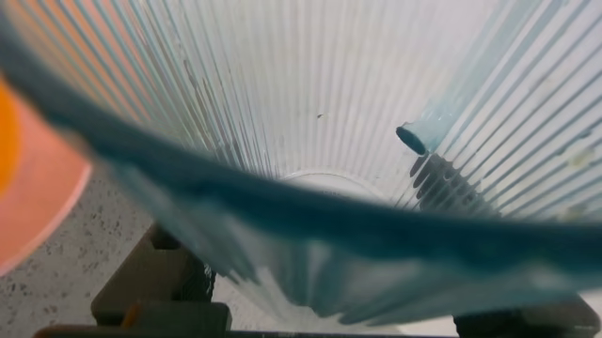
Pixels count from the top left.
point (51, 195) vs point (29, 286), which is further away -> point (29, 286)
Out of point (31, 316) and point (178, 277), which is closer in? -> point (178, 277)
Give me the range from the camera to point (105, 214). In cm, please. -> roughly 19 cm
